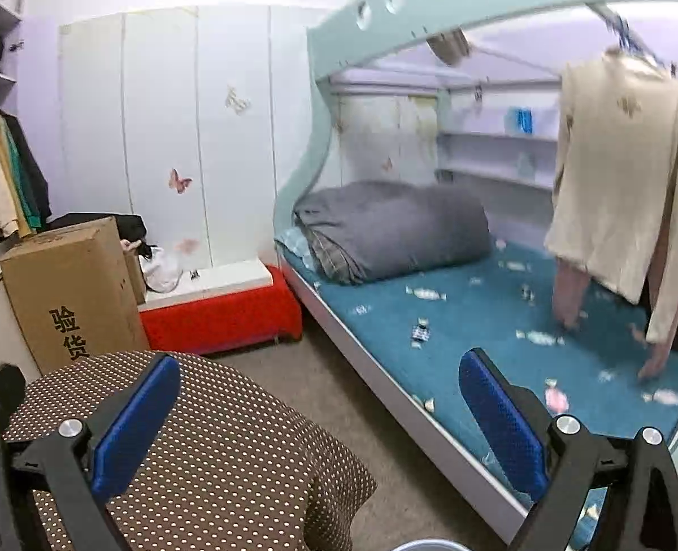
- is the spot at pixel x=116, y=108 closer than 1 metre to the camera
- No.
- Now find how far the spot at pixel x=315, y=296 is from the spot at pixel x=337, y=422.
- 0.54 metres.
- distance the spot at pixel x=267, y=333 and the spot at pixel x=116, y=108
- 1.42 metres.
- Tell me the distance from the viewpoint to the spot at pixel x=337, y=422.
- 1.32 metres.
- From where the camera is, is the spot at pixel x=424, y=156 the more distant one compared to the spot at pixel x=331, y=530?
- Yes.
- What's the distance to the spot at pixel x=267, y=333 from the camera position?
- 1.74 metres.
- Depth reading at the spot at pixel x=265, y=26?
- 1.51 metres.
